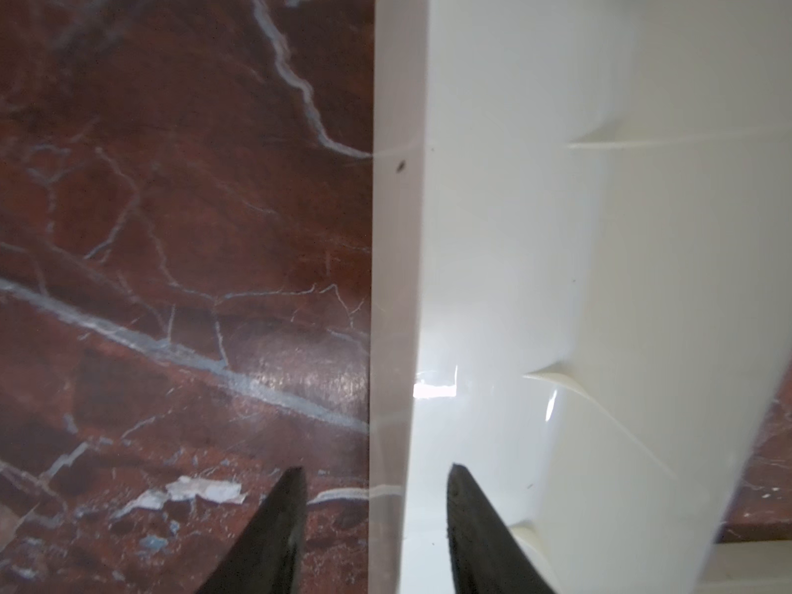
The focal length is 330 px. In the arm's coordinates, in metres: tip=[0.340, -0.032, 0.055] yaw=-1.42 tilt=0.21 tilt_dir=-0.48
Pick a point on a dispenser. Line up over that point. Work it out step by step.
Dispenser: at (493, 258)
Spot straight below the gripper: (361, 390)
Offset right in the picture ≈ 0.051 m
Offset up in the picture ≈ 0.051 m
Picture right, in the arm's axes = (cos(yaw), sin(yaw)) = (cos(-1.42), sin(-1.42)) = (0.150, -0.989)
Picture up, in the arm's axes = (-sin(yaw), cos(yaw)) = (0.989, 0.150)
Move = offset right · picture right + offset up · picture up = 0.051 · (0.150, -0.989) + 0.051 · (0.989, 0.150) = (0.058, -0.043) m
Target = tip + move = (0.340, -0.032) + (0.058, -0.043) = (0.398, -0.075) m
Distance to move = √(0.058² + (-0.043)²) = 0.072 m
Already lined up (within 0.02 m)? 0.072 ≥ 0.02, so no
